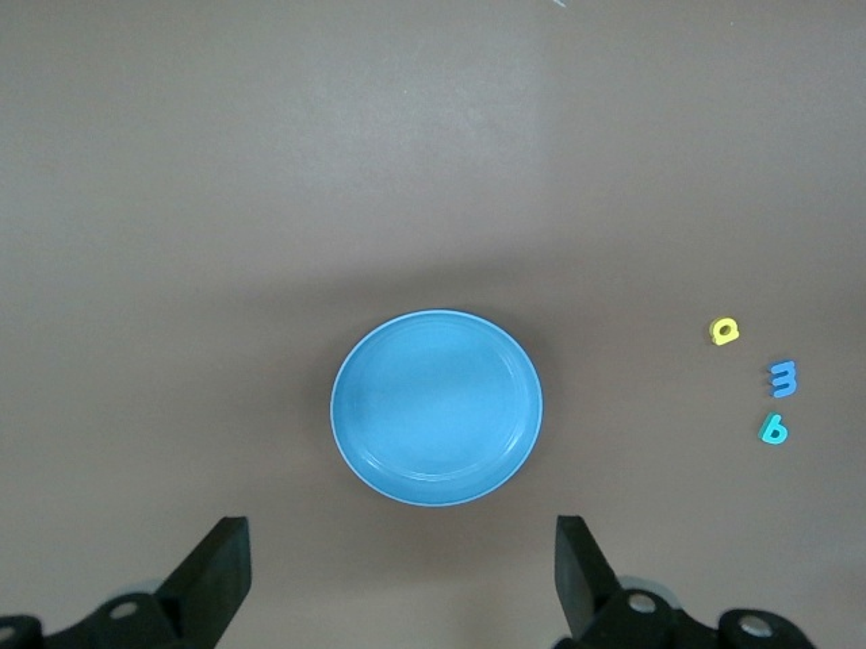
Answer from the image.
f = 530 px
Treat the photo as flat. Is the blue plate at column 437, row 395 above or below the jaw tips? Above
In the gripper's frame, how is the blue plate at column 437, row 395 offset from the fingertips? Right: 0.4 inches, then down: 1.2 inches, then forward: 13.5 inches
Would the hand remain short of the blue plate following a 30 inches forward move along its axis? No
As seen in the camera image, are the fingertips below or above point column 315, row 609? Above
